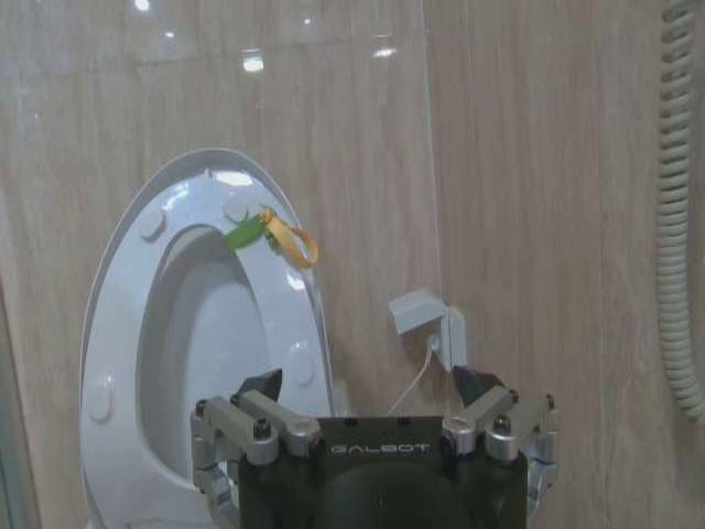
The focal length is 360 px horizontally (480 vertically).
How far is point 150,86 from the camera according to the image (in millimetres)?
829

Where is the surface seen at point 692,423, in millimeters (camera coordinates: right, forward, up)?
(282, 289, -97)

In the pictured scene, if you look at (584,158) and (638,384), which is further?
(584,158)

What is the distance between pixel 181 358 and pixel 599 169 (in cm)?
64.2

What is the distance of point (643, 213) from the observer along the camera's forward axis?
1.055 feet

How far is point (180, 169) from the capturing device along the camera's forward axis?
2.029 feet

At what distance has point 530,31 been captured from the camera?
47.0 centimetres

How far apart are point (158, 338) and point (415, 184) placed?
633 millimetres

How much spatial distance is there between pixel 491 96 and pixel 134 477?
722 millimetres

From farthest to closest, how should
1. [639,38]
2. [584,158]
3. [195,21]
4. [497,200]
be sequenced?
[195,21]
[497,200]
[584,158]
[639,38]

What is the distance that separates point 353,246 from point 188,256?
0.420m

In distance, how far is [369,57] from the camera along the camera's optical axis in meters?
0.867

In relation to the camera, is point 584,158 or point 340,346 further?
point 340,346

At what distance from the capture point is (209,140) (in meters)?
0.847

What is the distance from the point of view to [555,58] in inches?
16.76

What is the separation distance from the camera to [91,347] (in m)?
0.532

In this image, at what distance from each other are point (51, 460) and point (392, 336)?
2.907 ft

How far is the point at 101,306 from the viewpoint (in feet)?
1.769

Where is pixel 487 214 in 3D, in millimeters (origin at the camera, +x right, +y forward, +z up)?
(240, 632, 74)

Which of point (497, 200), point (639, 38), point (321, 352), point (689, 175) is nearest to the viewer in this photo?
point (689, 175)

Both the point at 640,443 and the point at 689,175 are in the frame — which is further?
the point at 640,443

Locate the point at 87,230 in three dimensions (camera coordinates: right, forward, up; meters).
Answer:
(-0.640, 0.845, 0.068)

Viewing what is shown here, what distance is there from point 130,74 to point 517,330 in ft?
3.034
